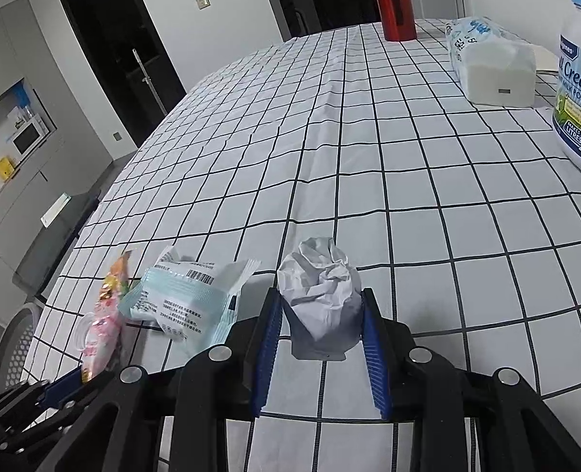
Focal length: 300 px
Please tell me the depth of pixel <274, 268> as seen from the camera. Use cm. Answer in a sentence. From the viewpoint of this photo, pixel <274, 268> is 20.7 centimeters away.
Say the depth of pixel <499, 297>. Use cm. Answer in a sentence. The z-distance from the camera to pixel <499, 297> is 13.7 centimeters.
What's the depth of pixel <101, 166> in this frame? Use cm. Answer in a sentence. Pixel <101, 166> is at a depth of 265.7 centimeters.
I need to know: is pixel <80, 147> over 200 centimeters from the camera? Yes
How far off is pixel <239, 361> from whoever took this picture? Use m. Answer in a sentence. The camera is separated from pixel <239, 361> by 0.076 meters.
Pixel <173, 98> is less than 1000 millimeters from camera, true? No
